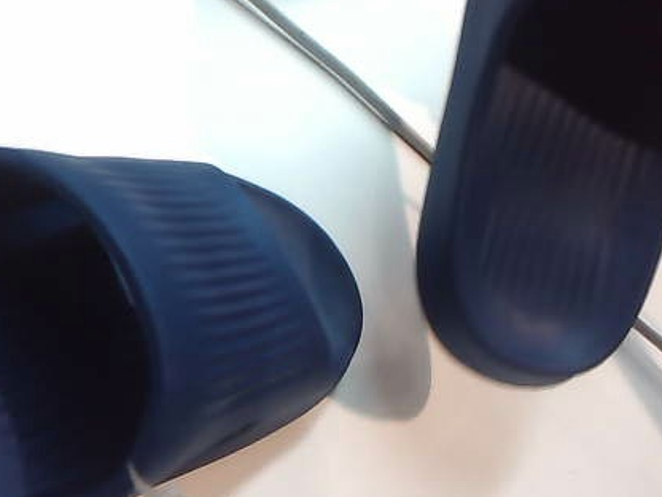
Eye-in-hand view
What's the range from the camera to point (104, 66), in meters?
0.304

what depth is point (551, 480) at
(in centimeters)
37.0

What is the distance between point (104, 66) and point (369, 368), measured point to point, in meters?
0.176

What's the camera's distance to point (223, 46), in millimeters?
357

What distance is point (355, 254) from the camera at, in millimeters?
352

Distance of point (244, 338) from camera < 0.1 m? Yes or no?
no

